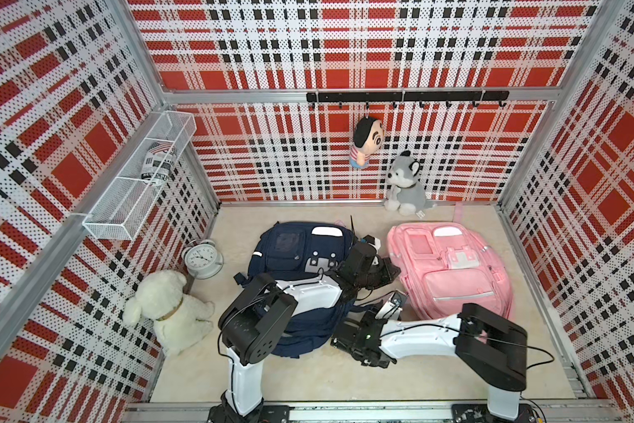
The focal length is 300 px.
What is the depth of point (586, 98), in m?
0.855
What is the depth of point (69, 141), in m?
0.626
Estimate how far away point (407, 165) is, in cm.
107.1
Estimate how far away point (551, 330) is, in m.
0.921
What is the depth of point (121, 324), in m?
0.761
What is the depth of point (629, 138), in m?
0.711
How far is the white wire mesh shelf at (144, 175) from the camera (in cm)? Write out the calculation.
Real size ≈ 10.7 cm
Edges: (126, 164), (163, 186)
Size in pixels = √((163 − 126)² + (186 − 164)²) = 43 px
Depth = focal length × real size ÷ size in pixels = 300 × 10.7 ÷ 43 = 74.7 cm
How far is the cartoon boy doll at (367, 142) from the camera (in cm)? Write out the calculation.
Real size ≈ 15.1 cm
Edges: (365, 166), (369, 117)
Size in pixels = √((369 − 365)² + (166 − 117)²) = 49 px
Depth = focal length × real size ÷ size in pixels = 300 × 15.1 ÷ 49 = 92.4 cm
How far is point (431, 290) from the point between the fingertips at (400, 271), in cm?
10.3
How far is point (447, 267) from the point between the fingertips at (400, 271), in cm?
17.2
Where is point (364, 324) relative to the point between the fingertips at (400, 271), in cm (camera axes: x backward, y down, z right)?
10.8, 12.5, -11.3
